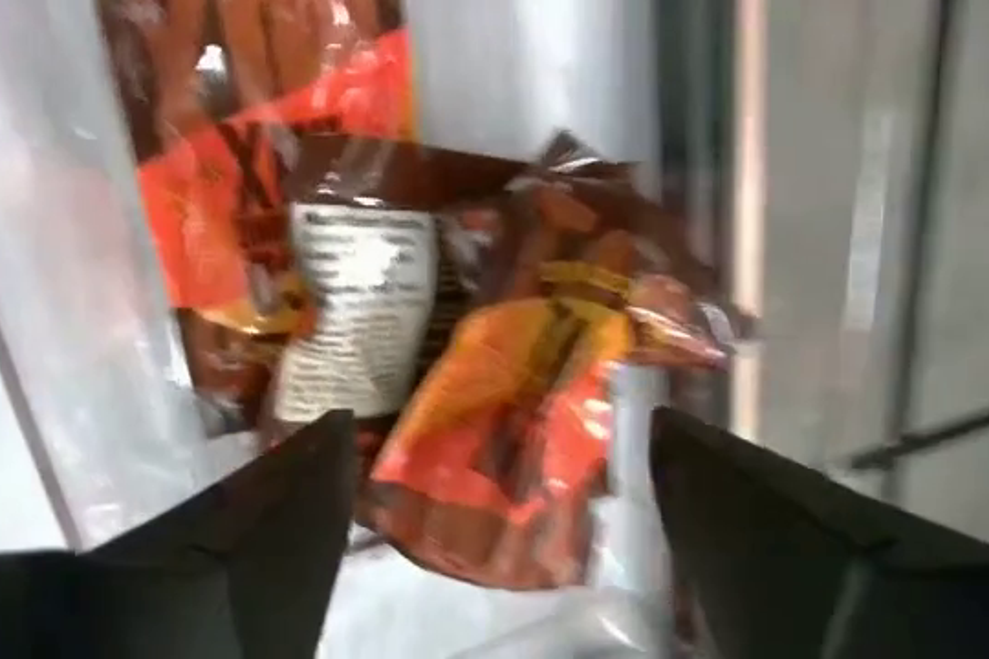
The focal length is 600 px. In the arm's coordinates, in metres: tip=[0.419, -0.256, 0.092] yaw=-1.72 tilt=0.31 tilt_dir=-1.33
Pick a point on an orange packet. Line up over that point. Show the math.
Orange packet: at (495, 412)
Spot straight below the gripper: (451, 368)
Gap right in the image ≈ 0.012 m
Gap up in the image ≈ -0.012 m
Image right, in the arm's axes = (cos(yaw), sin(yaw)) = (cos(-1.72), sin(-1.72)) = (-0.149, -0.989)
Image up, in the arm's axes = (-sin(yaw), cos(yaw)) = (0.989, -0.149)
Move = gap right × image right + gap up × image up = 0.012 × (-0.149, -0.989) + (-0.012) × (0.989, -0.149) = (-0.014, -0.010) m
New position = tip + move = (0.419, -0.256) + (-0.014, -0.010) = (0.405, -0.266) m
Length of the move = √((-0.014)² + (-0.010)²) = 0.017 m
Lined up already (within 0.02 m)? 0.017 < 0.02, so yes
